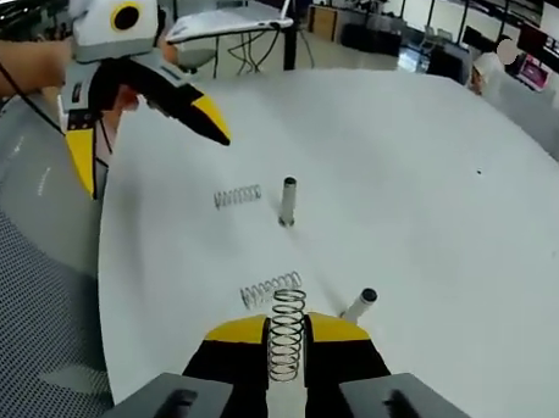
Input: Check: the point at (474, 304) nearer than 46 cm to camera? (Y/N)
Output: Y
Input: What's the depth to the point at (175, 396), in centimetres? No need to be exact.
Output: Roughly 5 cm.
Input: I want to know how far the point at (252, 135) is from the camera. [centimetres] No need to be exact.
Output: Its depth is about 38 cm.
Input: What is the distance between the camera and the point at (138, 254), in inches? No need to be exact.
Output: Close to 9 in.
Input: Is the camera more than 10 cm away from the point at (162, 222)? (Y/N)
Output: Y
